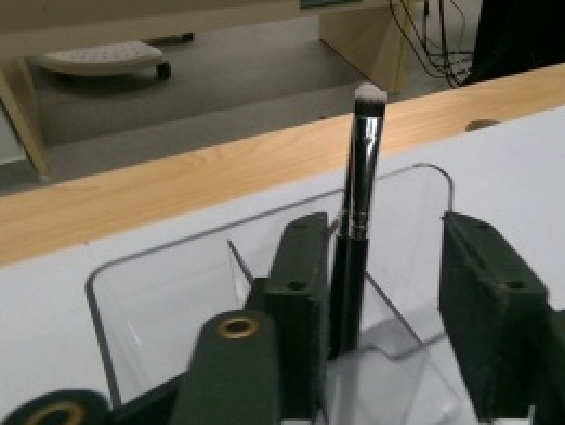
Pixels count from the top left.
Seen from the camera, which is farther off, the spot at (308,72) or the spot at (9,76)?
The spot at (308,72)
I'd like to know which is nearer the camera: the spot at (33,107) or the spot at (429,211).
The spot at (429,211)
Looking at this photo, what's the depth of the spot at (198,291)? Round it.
About 0.16 m
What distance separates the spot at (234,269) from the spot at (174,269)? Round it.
About 0.02 m
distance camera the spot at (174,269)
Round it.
About 0.15 m
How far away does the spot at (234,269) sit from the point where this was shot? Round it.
About 0.16 m
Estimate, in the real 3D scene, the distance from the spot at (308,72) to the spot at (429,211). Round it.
About 1.75 m
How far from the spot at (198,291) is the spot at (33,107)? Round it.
About 1.61 m
